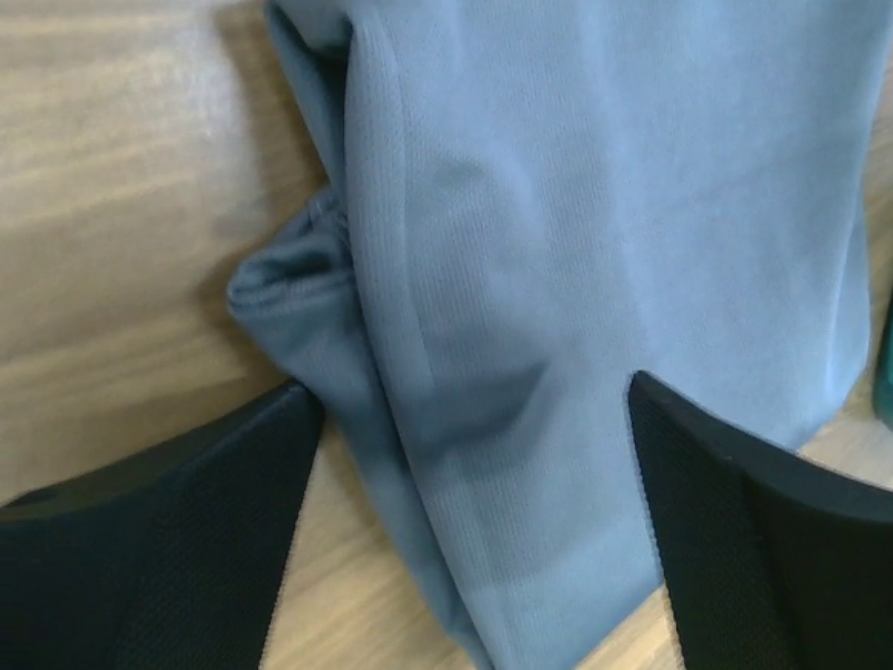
the grey fabric located at (592, 139) left or right of hand:
Right
the grey fabric located at (592, 139) range from camera:
16.4 cm
